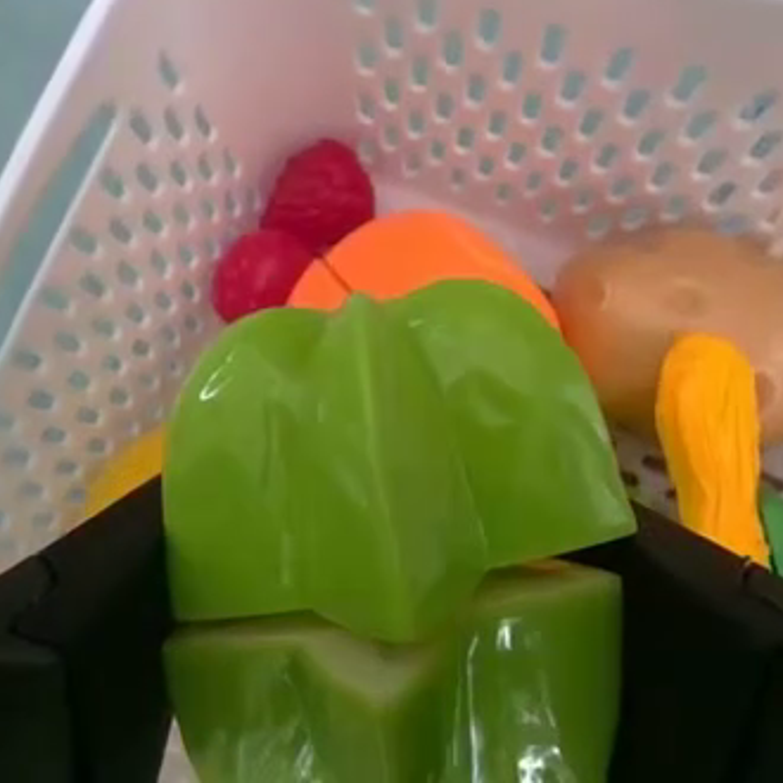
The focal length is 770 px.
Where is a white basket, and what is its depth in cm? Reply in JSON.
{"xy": [591, 84], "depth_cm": 13.0}
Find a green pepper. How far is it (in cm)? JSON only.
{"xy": [392, 461], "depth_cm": 7.3}
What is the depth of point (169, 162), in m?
0.147
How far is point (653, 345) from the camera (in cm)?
14.2
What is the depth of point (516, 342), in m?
0.079
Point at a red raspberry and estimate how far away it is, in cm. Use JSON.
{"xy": [319, 209], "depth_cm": 17.5}
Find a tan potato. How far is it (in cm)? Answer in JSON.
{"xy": [665, 283], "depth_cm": 14.3}
